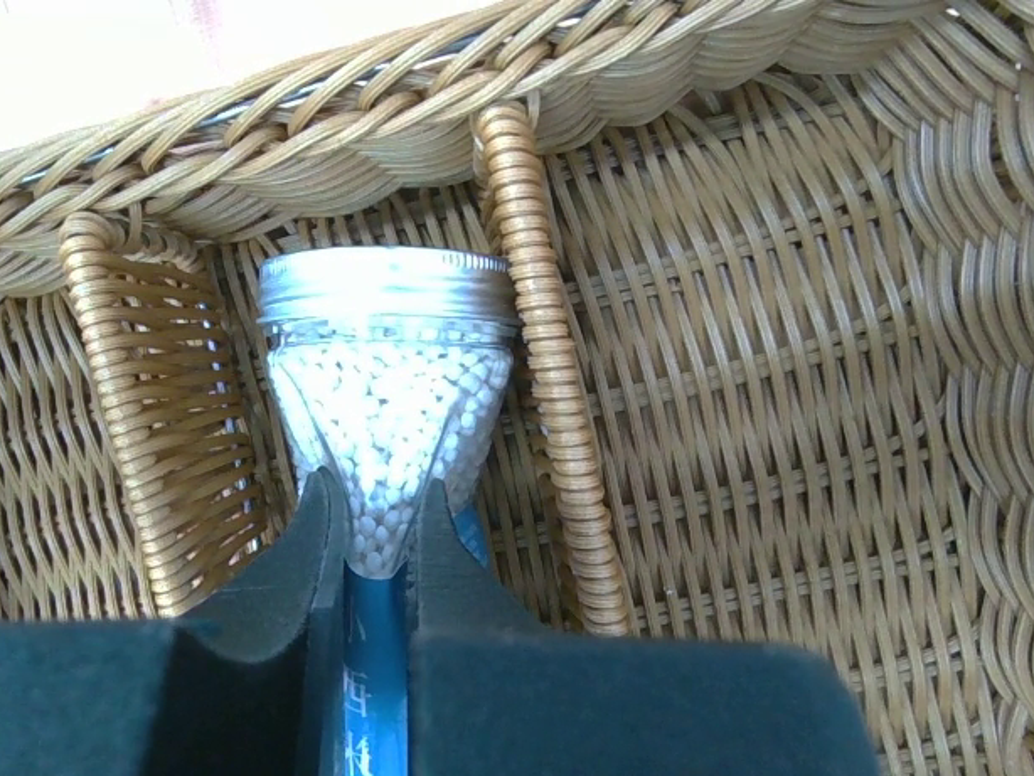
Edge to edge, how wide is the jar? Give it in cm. roughly 4.3cm
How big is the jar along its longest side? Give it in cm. roughly 6.2cm
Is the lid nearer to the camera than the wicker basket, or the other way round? the lid
